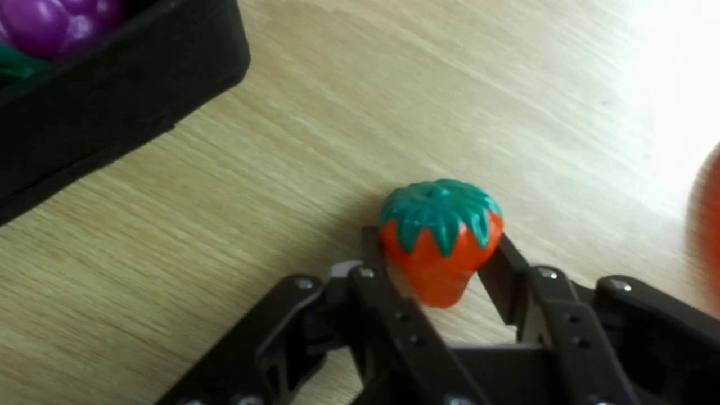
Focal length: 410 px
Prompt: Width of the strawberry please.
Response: 4.2 cm

